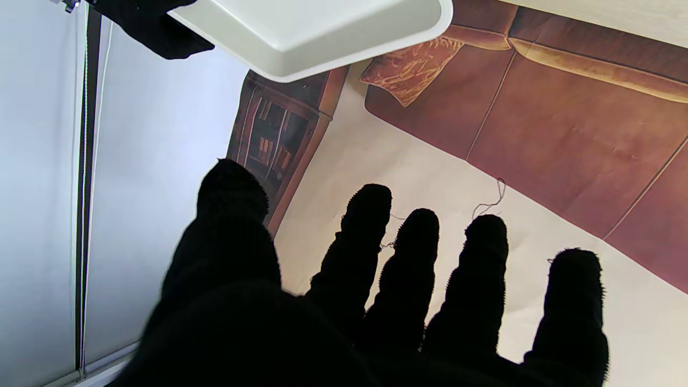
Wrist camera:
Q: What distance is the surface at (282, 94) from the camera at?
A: 93.8 cm
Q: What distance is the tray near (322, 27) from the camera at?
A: 38.2 cm
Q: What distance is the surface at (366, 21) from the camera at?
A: 34.3 cm
